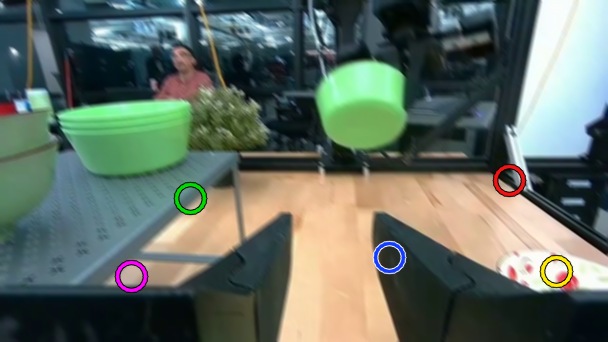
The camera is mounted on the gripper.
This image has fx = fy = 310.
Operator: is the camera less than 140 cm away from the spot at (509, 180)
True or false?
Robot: True
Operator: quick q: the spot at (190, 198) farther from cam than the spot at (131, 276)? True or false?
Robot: False
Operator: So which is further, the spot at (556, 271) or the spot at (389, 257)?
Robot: That would be the spot at (556, 271).
